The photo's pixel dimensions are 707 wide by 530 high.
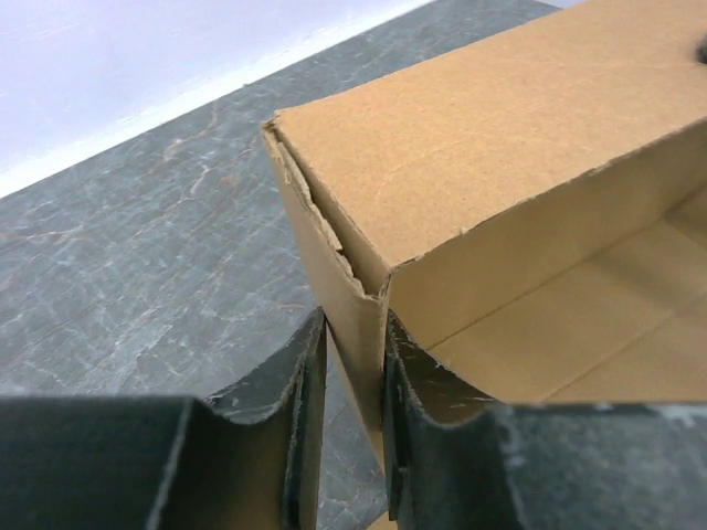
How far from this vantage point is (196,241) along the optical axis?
34.1 cm

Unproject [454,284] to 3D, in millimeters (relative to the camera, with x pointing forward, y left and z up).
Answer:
(227, -49, -10)

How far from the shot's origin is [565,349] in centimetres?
24.8

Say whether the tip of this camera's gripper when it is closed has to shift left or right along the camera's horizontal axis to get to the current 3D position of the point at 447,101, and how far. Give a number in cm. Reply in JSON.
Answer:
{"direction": "right", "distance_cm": 2.5}

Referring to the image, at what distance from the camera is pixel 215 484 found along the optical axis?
4.1 centimetres

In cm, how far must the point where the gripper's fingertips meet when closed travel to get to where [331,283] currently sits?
4.2

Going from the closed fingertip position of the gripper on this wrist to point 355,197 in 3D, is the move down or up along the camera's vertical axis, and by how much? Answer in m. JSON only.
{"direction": "up", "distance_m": 0.035}

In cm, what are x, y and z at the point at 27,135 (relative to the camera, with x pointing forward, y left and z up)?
(41.2, 32.0, 12.6)

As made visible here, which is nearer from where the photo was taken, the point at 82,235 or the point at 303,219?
the point at 303,219

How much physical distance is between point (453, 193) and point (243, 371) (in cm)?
21.0

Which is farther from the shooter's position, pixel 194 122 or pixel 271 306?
pixel 194 122

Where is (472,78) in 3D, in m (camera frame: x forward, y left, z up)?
(0.118, -0.031, 0.051)

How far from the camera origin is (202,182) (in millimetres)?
386

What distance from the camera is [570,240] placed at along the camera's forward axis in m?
0.25

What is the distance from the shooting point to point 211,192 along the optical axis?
0.38 m

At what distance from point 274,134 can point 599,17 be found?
10.4 centimetres

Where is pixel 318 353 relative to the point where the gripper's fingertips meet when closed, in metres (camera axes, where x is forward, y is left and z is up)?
(-0.045, 0.008, -0.002)

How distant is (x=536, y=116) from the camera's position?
0.11 m

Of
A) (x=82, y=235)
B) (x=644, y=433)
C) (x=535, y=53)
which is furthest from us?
(x=82, y=235)

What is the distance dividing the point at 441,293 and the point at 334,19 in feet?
1.52

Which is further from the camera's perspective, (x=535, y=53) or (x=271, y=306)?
(x=271, y=306)

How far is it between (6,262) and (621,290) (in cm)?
45.4

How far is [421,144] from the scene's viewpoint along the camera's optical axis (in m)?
0.10

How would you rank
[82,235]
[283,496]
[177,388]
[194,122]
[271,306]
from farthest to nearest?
[194,122], [82,235], [271,306], [177,388], [283,496]

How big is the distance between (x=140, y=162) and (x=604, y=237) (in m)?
0.40

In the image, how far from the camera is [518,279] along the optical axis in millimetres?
255

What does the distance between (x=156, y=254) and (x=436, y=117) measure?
288 mm
